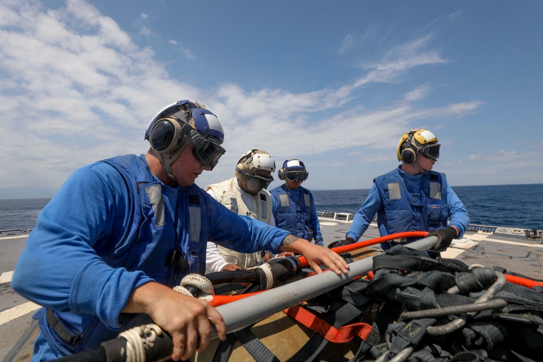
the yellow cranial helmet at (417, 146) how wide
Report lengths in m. Roughly 0.20 m.
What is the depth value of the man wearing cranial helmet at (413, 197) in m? Depth: 2.11 m.
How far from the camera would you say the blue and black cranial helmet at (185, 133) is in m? Roughly 1.17 m.
